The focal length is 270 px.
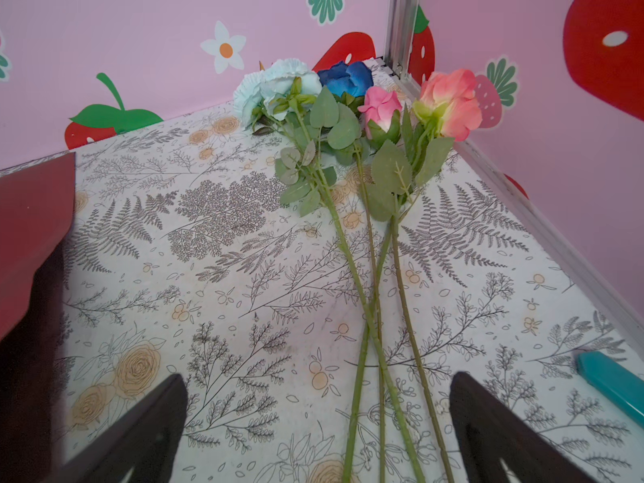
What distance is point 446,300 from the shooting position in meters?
0.240

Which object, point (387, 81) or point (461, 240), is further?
point (387, 81)

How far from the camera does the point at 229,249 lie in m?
0.284

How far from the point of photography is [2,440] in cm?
21.4

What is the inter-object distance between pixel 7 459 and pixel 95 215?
222mm

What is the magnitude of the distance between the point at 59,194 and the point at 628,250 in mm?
624

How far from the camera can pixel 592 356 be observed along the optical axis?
203 mm

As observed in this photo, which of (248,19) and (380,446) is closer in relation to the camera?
(380,446)

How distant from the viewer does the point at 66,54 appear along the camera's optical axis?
0.339 m

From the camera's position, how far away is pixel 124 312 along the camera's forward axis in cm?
25.9

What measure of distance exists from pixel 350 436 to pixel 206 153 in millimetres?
342

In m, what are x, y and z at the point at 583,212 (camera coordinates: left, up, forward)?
(-0.258, 0.027, 0.270)

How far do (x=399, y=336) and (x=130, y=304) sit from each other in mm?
253

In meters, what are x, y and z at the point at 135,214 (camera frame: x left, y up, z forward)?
(0.222, 0.030, 0.319)

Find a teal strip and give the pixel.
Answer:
[643,401]

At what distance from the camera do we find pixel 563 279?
0.239m

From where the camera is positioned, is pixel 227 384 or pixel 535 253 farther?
pixel 535 253

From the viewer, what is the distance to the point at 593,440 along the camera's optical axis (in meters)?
0.185
